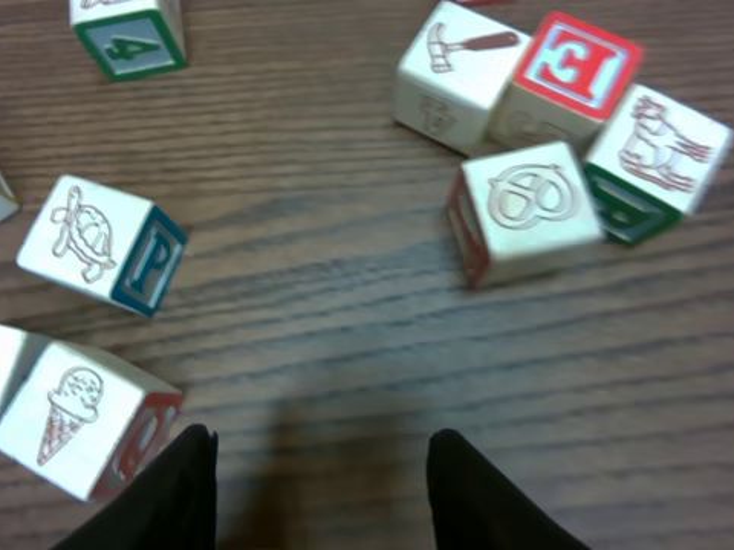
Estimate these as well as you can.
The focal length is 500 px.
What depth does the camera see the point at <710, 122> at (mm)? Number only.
142
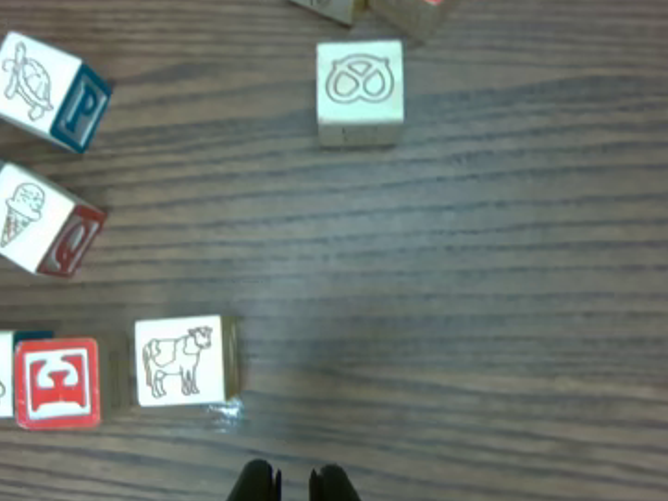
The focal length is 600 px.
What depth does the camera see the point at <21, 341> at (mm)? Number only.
203
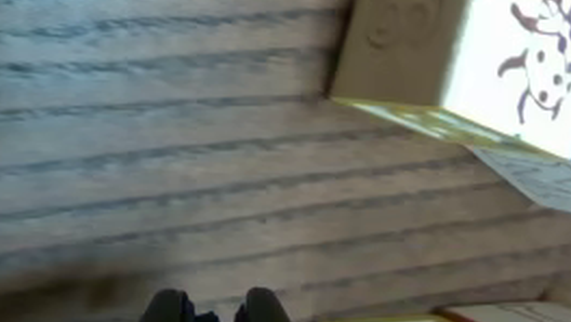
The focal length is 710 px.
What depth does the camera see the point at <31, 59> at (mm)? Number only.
101
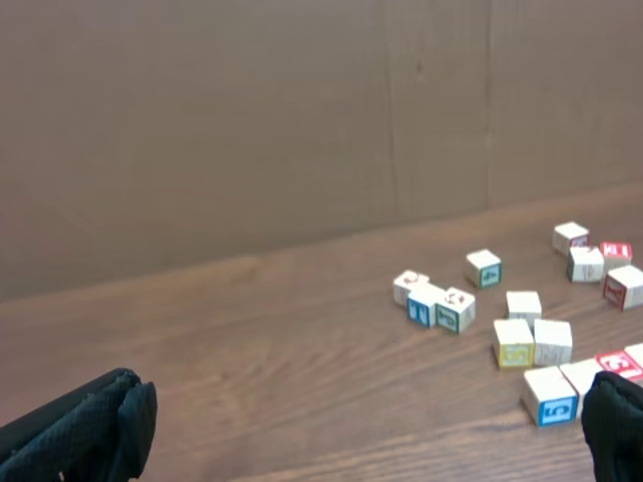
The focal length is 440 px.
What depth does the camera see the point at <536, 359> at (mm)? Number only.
379
